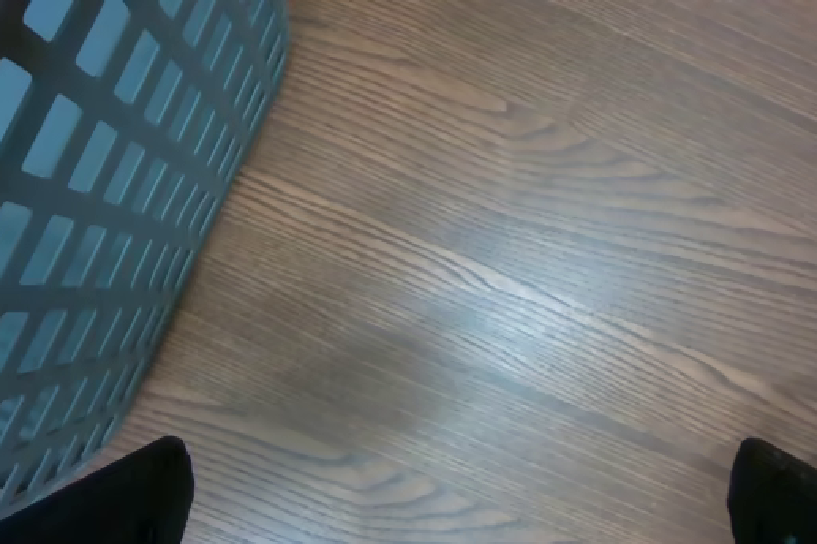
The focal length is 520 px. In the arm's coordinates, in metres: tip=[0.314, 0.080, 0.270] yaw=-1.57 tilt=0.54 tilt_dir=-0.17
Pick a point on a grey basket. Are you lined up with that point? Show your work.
Grey basket: pixel (111, 94)
Going straight down, the gripper lands at: (411, 361)
Offset right in the image ≈ -0.111 m
Offset up in the image ≈ 0.105 m
Image right, in the arm's axes = (cos(yaw), sin(yaw)) = (cos(-1.57), sin(-1.57)) = (0.001, -1.000)
Image up, in the arm's axes = (-sin(yaw), cos(yaw)) = (1.000, 0.001)
Move = offset right · image right + offset up · image up = -0.111 · (0.001, -1.000) + 0.105 · (1.000, 0.001) = (0.105, 0.111) m
New position = tip + move = (0.314, 0.080) + (0.105, 0.111) = (0.419, 0.191) m
Distance to move = √(0.105² + 0.111²) = 0.153 m
Lined up (within 0.02 m)? 0.153 ≥ 0.02, so no
